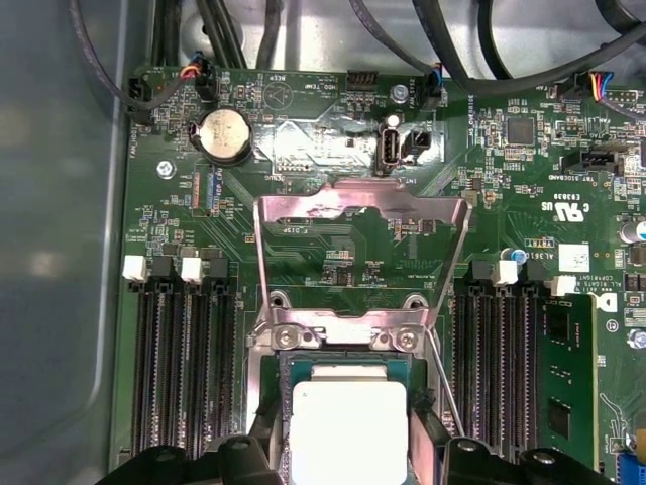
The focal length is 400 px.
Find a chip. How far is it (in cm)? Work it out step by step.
Pixel: (521, 133)
Opposite edges: (507, 131), (534, 131)
Size in the image = 534 - 507 = 27 px
True size ≈ 1.2 cm
Distance from the camera = focal length * true size / size in the image = 400 * 1.2 / 27 = 17.8 cm
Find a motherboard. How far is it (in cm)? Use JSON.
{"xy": [543, 343], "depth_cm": 15.4}
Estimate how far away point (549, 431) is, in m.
0.149
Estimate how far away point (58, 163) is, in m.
0.122
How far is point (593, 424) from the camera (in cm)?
12.8
